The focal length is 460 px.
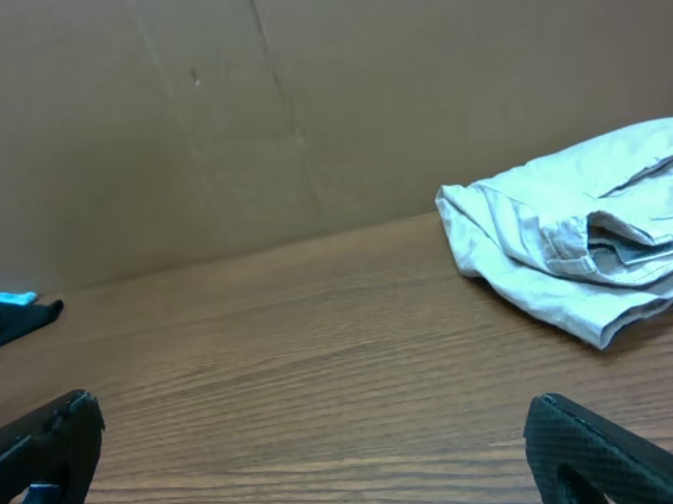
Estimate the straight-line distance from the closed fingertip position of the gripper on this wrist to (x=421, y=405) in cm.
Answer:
26.0

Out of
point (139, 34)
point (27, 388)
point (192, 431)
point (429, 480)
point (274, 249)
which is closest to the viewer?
point (429, 480)

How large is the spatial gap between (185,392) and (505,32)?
526 mm

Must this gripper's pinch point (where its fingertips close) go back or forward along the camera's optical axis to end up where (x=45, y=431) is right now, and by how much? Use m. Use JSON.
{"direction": "back", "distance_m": 0.021}

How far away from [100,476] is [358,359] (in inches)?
8.95

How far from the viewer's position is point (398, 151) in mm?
603

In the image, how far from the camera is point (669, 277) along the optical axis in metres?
0.335

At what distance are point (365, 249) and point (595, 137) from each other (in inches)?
11.55

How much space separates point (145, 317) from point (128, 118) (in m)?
0.266

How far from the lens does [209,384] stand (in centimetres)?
41.8

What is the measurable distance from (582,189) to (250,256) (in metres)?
0.421

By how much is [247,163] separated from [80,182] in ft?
0.824

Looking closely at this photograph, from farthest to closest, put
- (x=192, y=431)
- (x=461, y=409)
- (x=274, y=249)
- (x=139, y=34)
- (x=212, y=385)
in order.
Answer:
(x=274, y=249)
(x=139, y=34)
(x=212, y=385)
(x=192, y=431)
(x=461, y=409)

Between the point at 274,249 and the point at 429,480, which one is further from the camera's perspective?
the point at 274,249

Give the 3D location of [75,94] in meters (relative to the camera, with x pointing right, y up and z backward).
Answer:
(-0.347, 0.209, -0.581)

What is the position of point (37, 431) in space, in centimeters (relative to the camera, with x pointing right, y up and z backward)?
(-4.9, -2.9, -7.1)

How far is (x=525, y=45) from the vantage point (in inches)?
21.28

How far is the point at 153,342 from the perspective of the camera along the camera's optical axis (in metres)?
0.513

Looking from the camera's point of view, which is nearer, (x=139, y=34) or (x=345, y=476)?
(x=345, y=476)

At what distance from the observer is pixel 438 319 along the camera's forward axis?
1.360 ft

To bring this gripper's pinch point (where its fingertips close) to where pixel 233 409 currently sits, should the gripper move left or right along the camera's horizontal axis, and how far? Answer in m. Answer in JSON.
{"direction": "left", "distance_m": 0.082}

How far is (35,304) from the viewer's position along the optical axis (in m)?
0.717

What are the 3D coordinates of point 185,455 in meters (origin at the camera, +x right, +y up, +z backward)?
(-0.117, -0.158, -0.346)

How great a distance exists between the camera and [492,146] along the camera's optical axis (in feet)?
1.949

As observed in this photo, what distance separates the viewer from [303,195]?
2.087 feet

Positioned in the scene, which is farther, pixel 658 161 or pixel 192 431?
pixel 658 161

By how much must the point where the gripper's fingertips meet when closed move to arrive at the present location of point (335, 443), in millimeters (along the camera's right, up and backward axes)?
(4, -101, -227)
